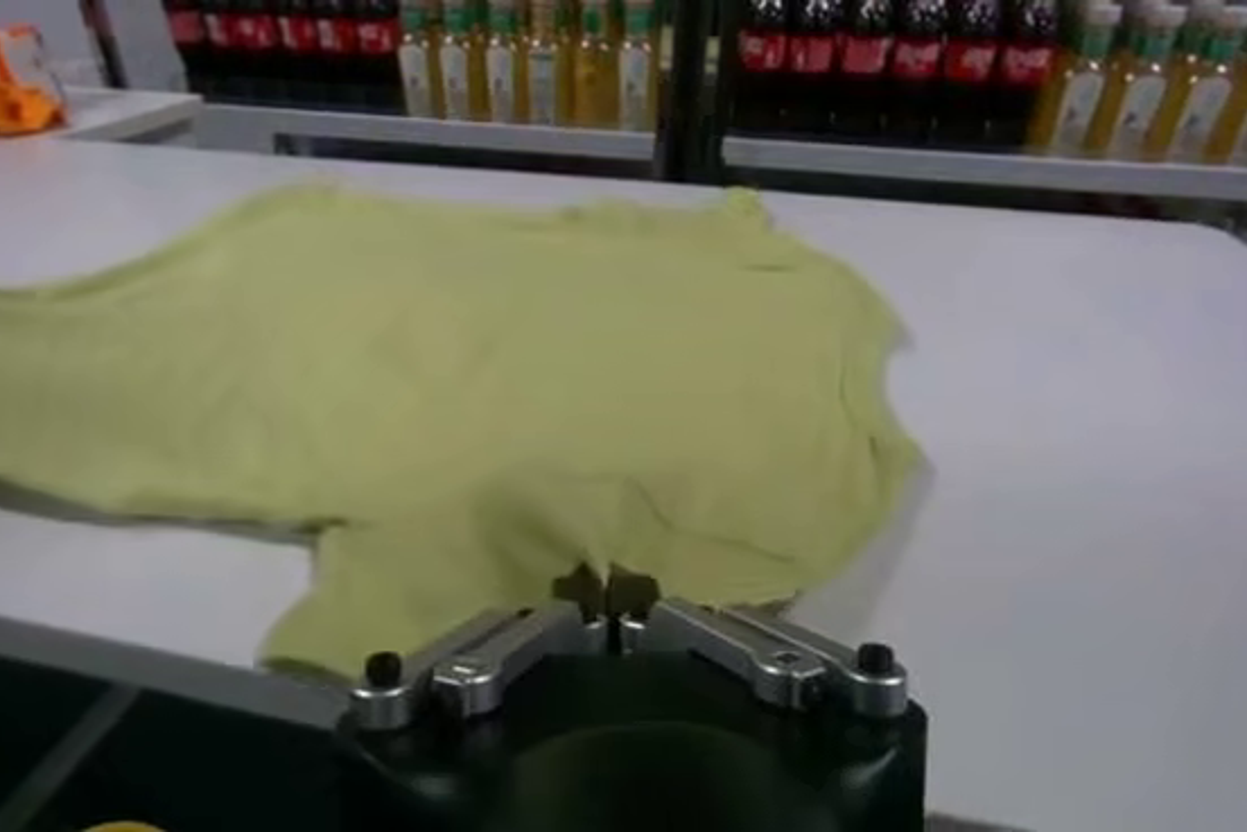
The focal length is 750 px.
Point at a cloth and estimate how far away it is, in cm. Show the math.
Location: (486, 362)
Edges: (18, 485), (902, 330)
Size in the image = √((902 − 18)² + (485 − 330)²) = 897 px
Actual size ≈ 46.8 cm
Distance = focal length × actual size ÷ size in the image = 750 × 46.8 ÷ 897 = 39.1 cm
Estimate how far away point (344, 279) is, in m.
0.483
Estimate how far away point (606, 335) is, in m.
0.435
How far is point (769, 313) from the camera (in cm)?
46.6
